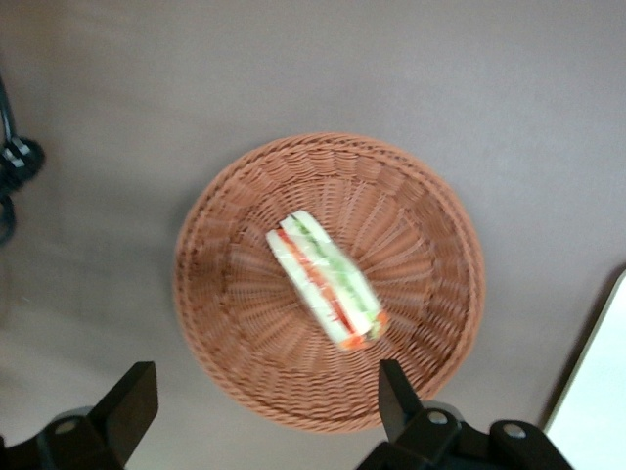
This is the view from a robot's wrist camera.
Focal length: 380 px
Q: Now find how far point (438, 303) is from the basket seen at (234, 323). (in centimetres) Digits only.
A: 21.7
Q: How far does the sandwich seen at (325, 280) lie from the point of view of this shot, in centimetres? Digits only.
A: 31.0
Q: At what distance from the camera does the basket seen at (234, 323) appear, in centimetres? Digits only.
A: 41.2
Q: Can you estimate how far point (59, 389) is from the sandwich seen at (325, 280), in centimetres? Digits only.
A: 38.4
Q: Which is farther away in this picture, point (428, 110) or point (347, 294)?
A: point (428, 110)
